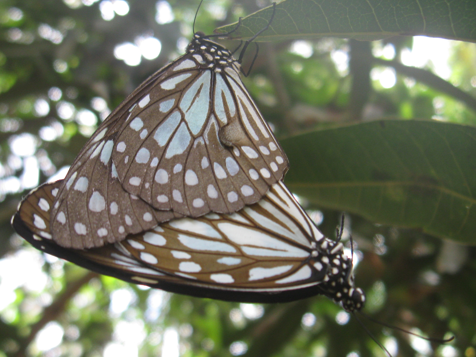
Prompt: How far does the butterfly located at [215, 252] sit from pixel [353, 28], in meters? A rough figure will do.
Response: About 0.04 m.

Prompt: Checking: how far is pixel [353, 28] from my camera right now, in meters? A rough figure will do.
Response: About 0.07 m.

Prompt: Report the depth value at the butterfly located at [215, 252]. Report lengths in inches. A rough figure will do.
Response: About 3 in.

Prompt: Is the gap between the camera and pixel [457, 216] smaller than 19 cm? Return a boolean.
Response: True

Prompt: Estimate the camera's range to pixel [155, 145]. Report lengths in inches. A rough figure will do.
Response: About 3 in.

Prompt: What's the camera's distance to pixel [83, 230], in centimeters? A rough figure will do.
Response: About 8 cm.

